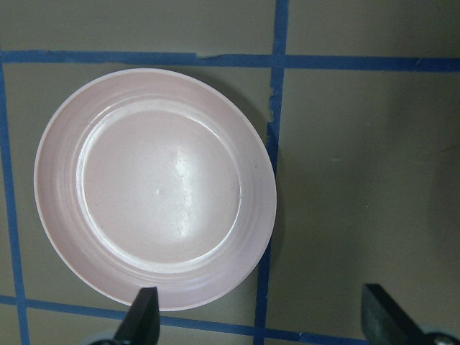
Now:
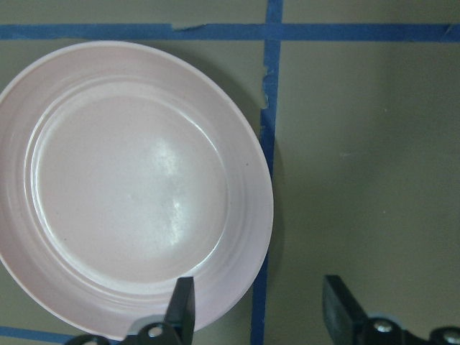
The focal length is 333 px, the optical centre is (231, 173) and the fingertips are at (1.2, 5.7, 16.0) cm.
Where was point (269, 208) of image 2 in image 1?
[273, 202]
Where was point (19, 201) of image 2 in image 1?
[66, 194]
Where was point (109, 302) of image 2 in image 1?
[138, 280]
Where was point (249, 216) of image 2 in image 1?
[256, 209]
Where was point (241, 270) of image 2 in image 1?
[249, 252]
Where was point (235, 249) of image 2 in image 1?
[244, 236]
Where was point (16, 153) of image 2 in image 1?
[66, 155]
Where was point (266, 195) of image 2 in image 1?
[270, 191]
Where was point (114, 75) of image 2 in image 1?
[149, 94]
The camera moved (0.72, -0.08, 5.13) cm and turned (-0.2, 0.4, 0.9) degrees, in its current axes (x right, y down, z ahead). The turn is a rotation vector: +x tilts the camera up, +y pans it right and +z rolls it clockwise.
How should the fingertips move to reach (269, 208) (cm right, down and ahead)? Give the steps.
In image 1: (273, 202)
Lens distortion: small
Corrected for the turn = (273, 202) rotated by (0.2, -0.4, -0.9) degrees = (271, 200)
Parallax in y = 200 - 208 = -8 px, too small to triangulate
Depth ≈ 20.9 cm
Right of the camera = (x - centre x) × depth / focal length = (269 - 231) × 20.9 / 333 = 2.4 cm
Down from the camera = (y - centre y) × depth / focal length = (208 - 173) × 20.9 / 333 = 2.2 cm
Offset = (right, down, depth) - fingertips = (2.4, 2.2, 20.9) - (1.2, 5.7, 16.0) = (1.2, -3.5, 4.9) cm
Between the fingers? no
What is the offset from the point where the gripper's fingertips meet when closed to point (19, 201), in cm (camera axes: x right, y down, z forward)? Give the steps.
In image 1: (66, 194)
Lens distortion: small
Corrected for the turn = (66, 194) rotated by (0.2, -0.4, -0.9) degrees = (63, 196)
Parallax in x = 63 - 19 = 44 px
Pixels from centre = 63 - 231 = -168 px
Depth = (focal length × move right - pixels from centre × move ahead) / parallax = (333 × 0.72 - (-168) × 5.13) / 44 = (239.76 - (-861.84)) / 44 = 1101.6 / 44 = 25.0 cm
Right of the camera = (x - centre x) × depth / focal length = (19 - 231) × 25.0 / 333 = -15.9 cm
Down from the camera = (y - centre y) × depth / focal length = (201 - 173) × 25.0 / 333 = 2.1 cm
Offset = (right, down, depth) - fingertips = (-15.9, 2.1, 25.0) - (1.2, 5.7, 16.0) = (-17.1, -3.6, 9.0) cm
Between the fingers? no
